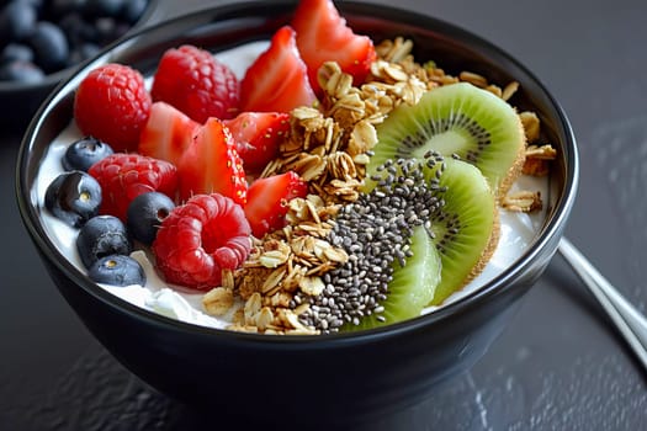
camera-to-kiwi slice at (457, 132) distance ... 0.42 m
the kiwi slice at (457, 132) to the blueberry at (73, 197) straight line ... 0.11 m
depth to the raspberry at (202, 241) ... 0.39 m
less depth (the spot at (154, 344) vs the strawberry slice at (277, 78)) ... the spot at (154, 344)
